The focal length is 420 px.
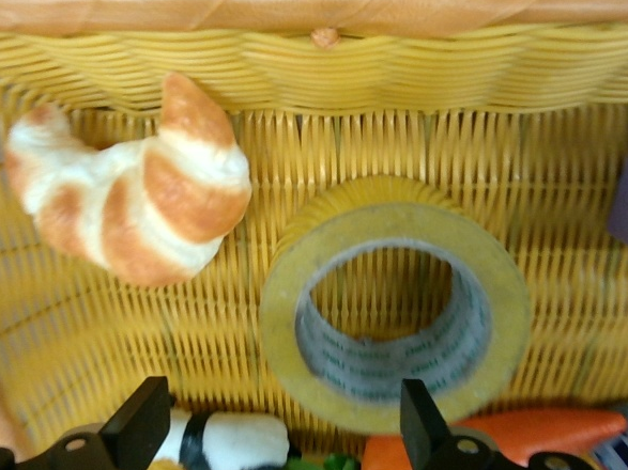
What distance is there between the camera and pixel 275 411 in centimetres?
24.9

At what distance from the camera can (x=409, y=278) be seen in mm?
217

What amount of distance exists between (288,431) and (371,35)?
0.221 metres

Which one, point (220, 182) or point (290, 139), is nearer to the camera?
point (220, 182)

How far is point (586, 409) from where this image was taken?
0.733 feet

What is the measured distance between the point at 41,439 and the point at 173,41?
202 millimetres

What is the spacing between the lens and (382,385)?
0.649 ft

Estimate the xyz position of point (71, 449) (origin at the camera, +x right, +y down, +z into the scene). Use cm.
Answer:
(-6.1, 5.4, 10.1)

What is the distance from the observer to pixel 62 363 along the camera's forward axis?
211mm

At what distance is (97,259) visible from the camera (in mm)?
169

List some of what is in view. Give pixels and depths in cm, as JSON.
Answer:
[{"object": "little black-and-white panda-looking toy", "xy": [227, 445], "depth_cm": 22.3}, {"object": "grey core", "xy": [395, 301], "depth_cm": 22.2}, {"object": "orange-and-white striped croissant toy", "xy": [131, 196], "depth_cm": 16.1}]

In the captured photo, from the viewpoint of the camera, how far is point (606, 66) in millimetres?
149

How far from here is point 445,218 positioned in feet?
0.508

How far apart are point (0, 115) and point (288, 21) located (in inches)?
5.11

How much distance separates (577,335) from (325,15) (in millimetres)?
204

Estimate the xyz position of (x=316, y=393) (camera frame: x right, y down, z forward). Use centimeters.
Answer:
(0.1, 7.2, 18.4)

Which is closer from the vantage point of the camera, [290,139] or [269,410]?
[290,139]

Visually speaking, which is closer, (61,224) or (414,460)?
(414,460)
